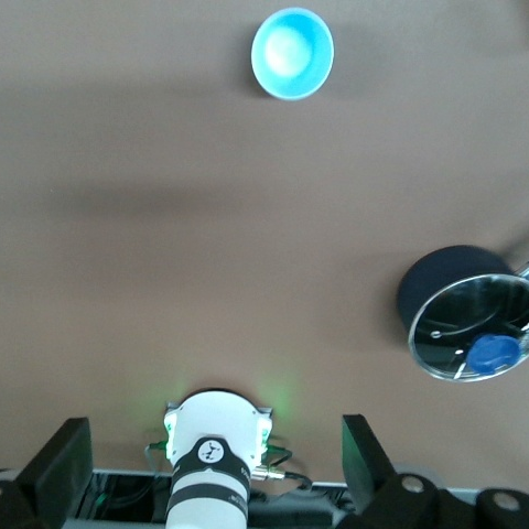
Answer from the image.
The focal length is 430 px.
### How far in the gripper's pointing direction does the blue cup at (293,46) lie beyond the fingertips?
0.30 m.

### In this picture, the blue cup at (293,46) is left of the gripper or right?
Right.

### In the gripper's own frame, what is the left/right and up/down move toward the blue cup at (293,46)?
Right 0.06 m / up 0.25 m.

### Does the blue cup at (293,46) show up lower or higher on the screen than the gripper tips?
Higher.

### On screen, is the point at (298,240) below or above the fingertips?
Above.

